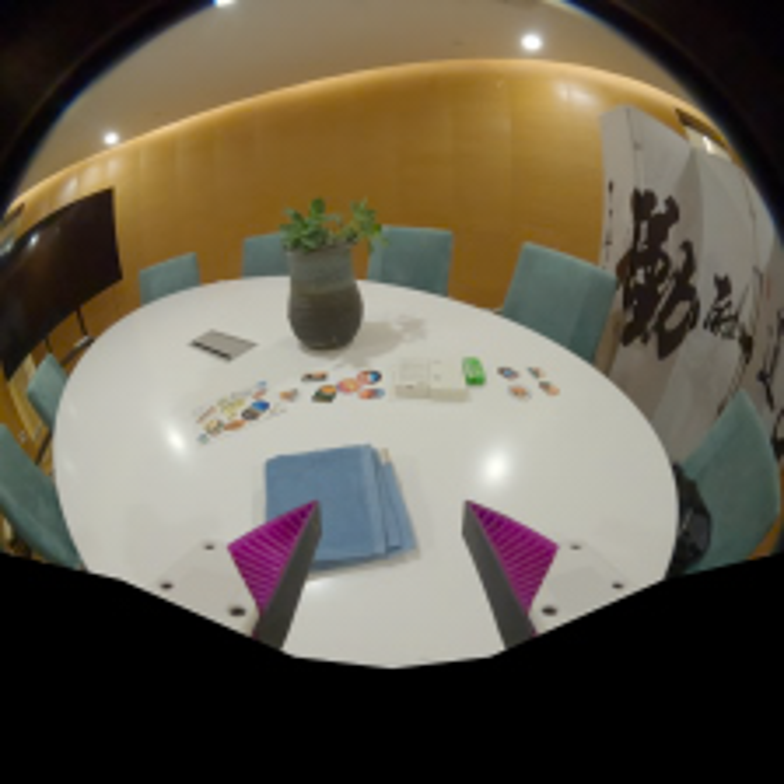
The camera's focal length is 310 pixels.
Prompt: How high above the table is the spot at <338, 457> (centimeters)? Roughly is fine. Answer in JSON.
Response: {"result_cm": 6}

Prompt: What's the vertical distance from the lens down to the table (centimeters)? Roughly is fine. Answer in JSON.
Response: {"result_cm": 39}

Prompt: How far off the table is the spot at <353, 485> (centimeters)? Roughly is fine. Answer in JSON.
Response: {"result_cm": 5}

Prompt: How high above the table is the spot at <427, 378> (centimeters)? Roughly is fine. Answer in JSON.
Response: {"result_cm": 3}

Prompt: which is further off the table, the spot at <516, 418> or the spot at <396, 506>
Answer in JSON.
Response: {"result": "spot at <396, 506>"}

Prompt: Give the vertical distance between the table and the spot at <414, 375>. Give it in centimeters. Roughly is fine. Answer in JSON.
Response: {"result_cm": 3}

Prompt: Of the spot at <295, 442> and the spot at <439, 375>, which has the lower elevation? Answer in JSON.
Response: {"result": "spot at <295, 442>"}

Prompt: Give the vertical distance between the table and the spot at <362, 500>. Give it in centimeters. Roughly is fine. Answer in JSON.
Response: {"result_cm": 4}

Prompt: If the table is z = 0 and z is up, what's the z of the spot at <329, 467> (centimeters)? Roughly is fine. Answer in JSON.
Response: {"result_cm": 5}

